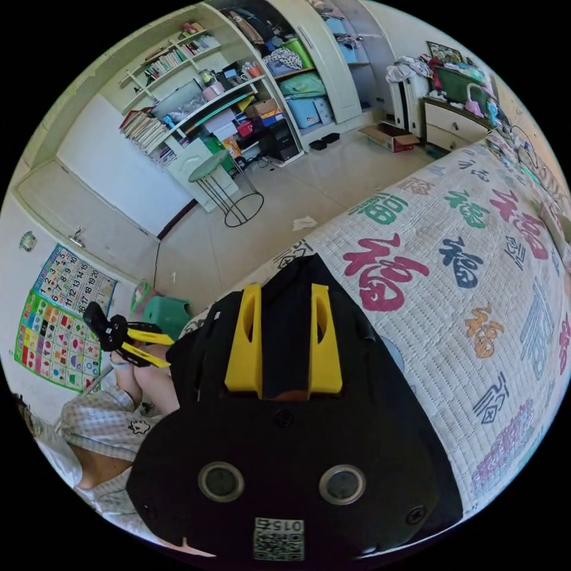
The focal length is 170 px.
Of the two, the spot at (228, 355) and the spot at (329, 193), the farther is the spot at (329, 193).
A string stretched from the spot at (228, 355) to the spot at (425, 238) would measure 11.9 inches.
The estimated depth of the spot at (195, 163) from the camera is 43.2 inches.
Measured in 3D, the distance from the spot at (195, 163) to the spot at (188, 165) is 2.4 inches.
Of the two, the spot at (188, 165) and the spot at (420, 384), the farther is the spot at (188, 165).
